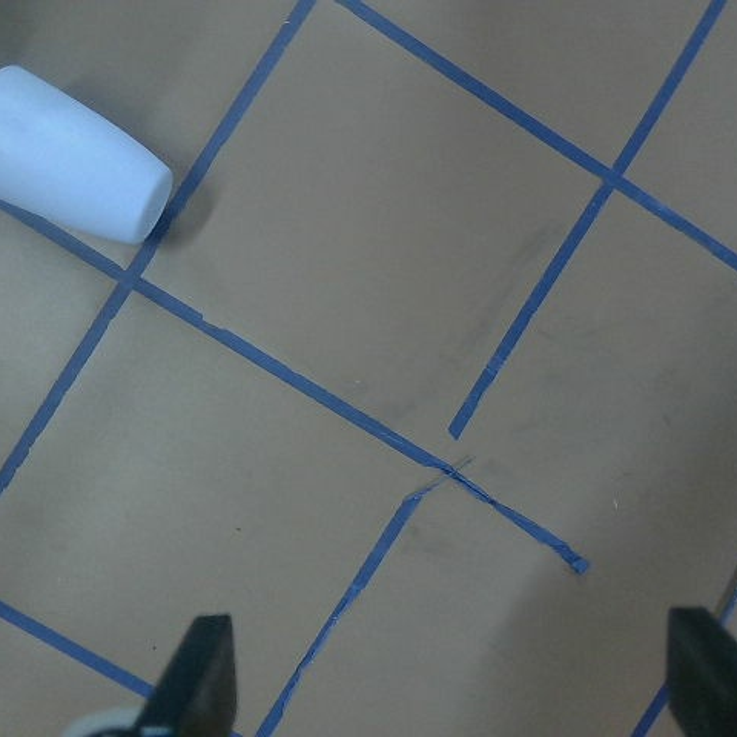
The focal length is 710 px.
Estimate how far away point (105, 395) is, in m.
0.486
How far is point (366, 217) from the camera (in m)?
0.494
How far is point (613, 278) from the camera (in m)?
0.510
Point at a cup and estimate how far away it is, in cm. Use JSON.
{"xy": [29, 146], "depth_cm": 40.9}
